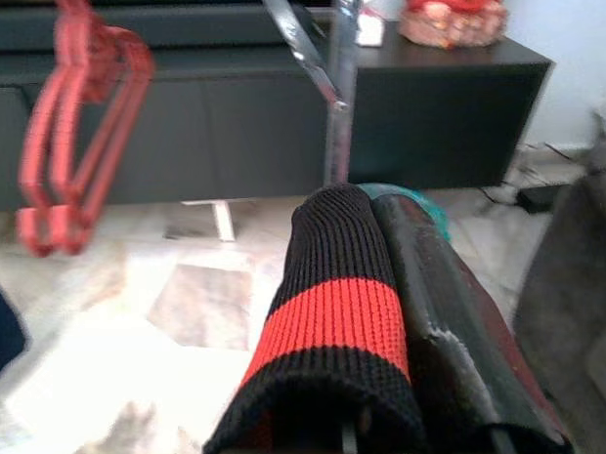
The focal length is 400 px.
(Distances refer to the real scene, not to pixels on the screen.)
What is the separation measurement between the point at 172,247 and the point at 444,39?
93.1 centimetres

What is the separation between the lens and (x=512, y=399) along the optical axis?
6.6 cm

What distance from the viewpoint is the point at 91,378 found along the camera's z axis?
2.912 ft

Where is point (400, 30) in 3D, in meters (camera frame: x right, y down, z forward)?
(0.253, -0.510, 1.015)

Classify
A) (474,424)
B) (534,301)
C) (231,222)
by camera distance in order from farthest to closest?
(231,222)
(534,301)
(474,424)

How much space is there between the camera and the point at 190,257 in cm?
116.8

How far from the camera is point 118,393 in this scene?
859 mm

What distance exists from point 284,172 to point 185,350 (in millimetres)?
490

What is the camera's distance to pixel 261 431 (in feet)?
0.21

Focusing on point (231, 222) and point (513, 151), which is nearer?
point (513, 151)

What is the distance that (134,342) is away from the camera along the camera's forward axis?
954 millimetres

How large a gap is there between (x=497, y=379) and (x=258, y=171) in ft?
3.04

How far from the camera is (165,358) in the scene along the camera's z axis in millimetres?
921

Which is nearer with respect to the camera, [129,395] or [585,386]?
[585,386]

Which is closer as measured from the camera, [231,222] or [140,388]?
[140,388]

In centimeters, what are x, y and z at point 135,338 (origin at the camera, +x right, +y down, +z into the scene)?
(-40.7, 27.1, 96.3)

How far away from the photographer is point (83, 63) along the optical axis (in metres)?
0.30

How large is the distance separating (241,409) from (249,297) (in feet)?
3.32

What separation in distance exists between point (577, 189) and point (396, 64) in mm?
430

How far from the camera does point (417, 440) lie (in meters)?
0.06

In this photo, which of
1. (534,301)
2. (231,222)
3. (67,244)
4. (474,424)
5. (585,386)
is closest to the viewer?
(474,424)

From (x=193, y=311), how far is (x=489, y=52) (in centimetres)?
96.2

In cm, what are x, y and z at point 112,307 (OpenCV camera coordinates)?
(-49.6, 20.9, 103.3)
